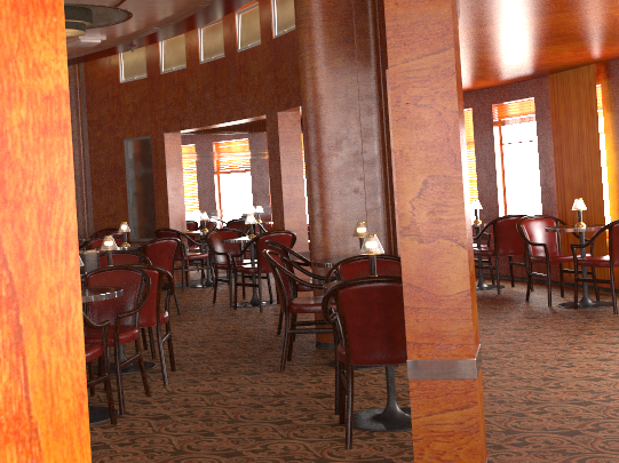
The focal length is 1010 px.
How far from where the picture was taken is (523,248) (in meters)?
10.7

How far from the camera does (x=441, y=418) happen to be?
4116 mm

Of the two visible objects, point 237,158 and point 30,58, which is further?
point 237,158

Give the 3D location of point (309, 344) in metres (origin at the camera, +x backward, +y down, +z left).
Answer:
(-8.03, 0.88, 0.00)

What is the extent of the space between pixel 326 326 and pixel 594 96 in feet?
13.2

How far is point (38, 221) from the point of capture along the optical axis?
1.44m

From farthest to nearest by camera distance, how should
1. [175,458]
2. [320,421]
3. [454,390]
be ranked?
[320,421]
[175,458]
[454,390]

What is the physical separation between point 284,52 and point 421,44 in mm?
6641

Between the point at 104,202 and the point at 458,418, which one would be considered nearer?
the point at 458,418

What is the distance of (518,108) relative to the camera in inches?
457

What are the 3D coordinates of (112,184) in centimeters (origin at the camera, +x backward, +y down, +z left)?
(-1434, -67, 281)

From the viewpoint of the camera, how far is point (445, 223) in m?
4.07

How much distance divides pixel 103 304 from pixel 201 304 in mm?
4855

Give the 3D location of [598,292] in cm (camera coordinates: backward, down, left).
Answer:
(-1032, 60, -288)

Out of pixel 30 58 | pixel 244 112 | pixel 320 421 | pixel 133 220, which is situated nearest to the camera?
pixel 30 58

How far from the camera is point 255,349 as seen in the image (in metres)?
7.95

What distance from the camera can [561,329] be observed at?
807cm

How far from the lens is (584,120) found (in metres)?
10.2

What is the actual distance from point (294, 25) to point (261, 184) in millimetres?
4581

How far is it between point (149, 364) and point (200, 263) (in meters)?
6.47

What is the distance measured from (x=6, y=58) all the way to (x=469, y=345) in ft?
9.72

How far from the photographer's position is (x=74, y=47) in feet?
42.1

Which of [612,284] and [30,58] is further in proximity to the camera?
[612,284]
